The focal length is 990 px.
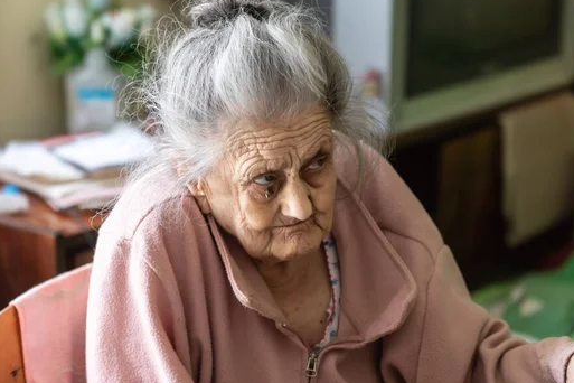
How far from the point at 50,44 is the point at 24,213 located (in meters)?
0.61

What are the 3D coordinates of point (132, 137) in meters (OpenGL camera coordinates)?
(-0.37, 0.13, -2.34)

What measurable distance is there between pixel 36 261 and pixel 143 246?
756 millimetres

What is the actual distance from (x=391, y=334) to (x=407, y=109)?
1438mm

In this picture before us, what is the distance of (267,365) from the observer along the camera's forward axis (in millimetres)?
1411

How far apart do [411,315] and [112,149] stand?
40.6 inches

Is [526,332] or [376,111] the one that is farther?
[526,332]

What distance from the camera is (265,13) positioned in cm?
135

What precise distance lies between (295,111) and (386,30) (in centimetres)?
147

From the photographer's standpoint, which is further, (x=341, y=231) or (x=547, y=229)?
(x=547, y=229)

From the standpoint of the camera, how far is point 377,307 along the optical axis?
1.50 m

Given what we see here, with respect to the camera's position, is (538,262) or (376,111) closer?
(376,111)

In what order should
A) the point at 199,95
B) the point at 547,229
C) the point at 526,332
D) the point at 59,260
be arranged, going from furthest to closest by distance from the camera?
1. the point at 547,229
2. the point at 526,332
3. the point at 59,260
4. the point at 199,95

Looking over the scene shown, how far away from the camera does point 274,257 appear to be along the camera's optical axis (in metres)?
1.39

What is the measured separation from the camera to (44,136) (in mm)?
2626

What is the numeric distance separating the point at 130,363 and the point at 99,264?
0.14 metres

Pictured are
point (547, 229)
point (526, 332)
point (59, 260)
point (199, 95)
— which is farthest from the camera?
point (547, 229)

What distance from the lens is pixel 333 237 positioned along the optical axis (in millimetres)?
1547

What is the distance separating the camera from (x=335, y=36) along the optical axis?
2.82 m

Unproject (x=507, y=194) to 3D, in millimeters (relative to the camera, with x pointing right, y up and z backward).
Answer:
(693, -9, -3106)

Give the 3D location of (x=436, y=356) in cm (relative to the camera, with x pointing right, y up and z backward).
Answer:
(22, -25, -147)

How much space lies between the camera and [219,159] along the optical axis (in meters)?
1.34

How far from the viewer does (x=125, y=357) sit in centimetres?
131
